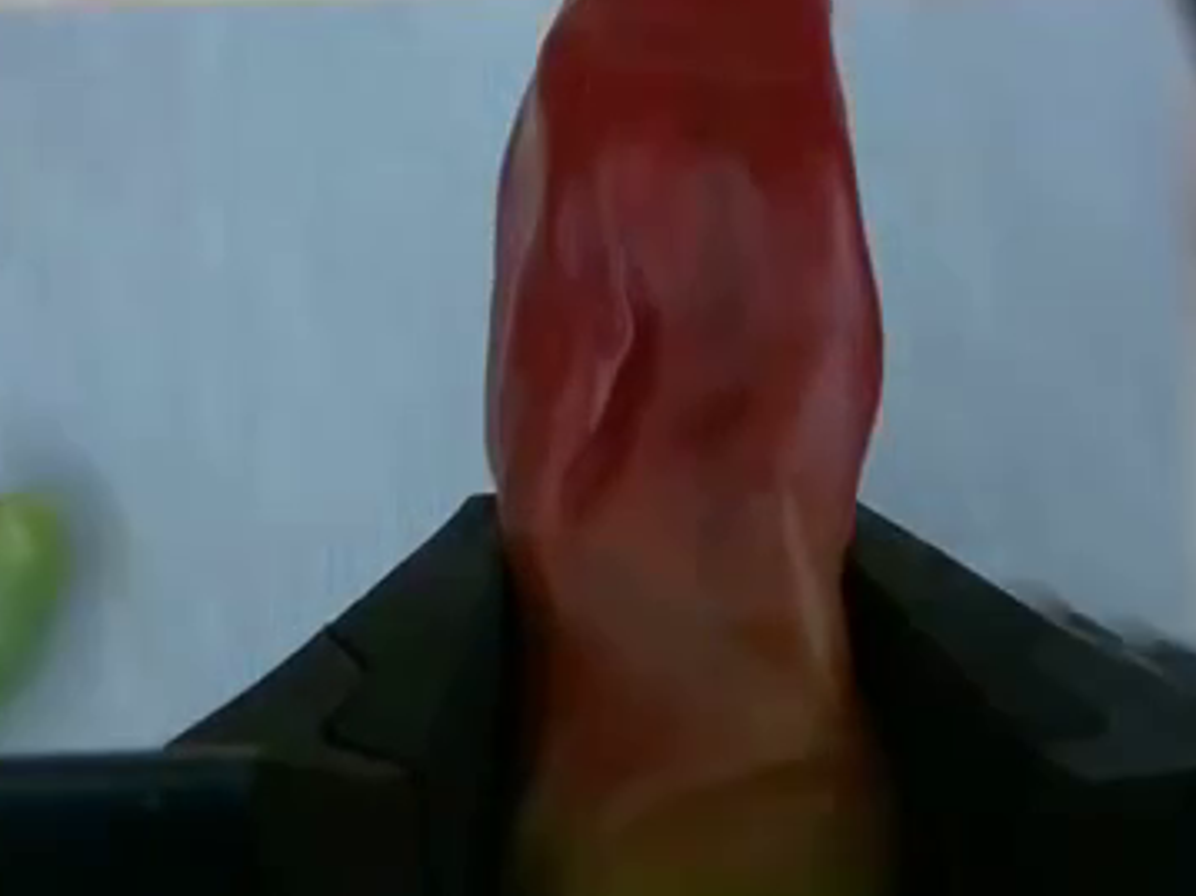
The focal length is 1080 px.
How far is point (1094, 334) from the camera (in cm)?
32.3
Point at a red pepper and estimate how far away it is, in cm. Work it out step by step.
Pixel: (687, 341)
Opposite edges: (491, 404), (877, 399)
Apparent span = √((877 - 491)² + (404 - 399)²) = 386 px
Physical span ≈ 3.1 cm
Distance from the camera = focal length · physical span / apparent span = 1080 · 3.1 / 386 = 8.7 cm
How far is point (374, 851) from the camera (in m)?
0.056
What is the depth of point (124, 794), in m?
0.036
